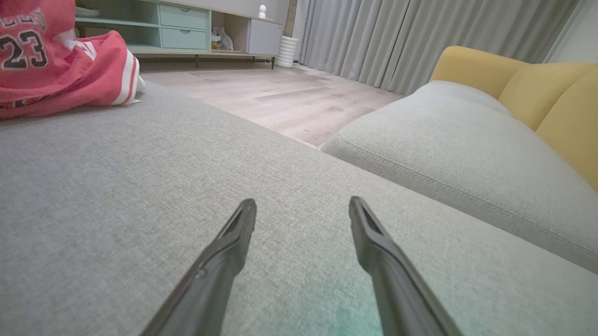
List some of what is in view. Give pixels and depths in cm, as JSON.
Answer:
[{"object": "garment", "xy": [60, 60], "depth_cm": 22.1}]

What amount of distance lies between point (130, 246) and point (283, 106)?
65.13 inches

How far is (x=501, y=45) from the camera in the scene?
2.417 meters

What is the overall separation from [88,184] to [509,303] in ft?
0.899

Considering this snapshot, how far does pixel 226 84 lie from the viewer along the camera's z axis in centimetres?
185.1

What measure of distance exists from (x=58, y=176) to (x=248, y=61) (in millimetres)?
3244

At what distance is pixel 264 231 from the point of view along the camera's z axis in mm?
141

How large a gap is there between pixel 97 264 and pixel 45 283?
0.020m

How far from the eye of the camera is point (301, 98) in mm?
1943

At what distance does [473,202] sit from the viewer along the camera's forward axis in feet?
1.173

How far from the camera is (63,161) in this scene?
0.161 metres

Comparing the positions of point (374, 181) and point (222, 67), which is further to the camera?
point (222, 67)

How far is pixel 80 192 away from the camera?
0.139 m

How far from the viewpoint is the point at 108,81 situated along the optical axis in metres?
0.245

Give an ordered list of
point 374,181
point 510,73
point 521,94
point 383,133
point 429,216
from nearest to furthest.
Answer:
point 429,216 → point 374,181 → point 383,133 → point 521,94 → point 510,73

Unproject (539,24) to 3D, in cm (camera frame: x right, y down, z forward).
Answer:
(248.2, -167.4, 219.4)

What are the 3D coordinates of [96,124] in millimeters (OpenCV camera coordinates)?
(-194, -59, 214)

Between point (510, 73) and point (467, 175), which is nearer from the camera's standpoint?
point (467, 175)
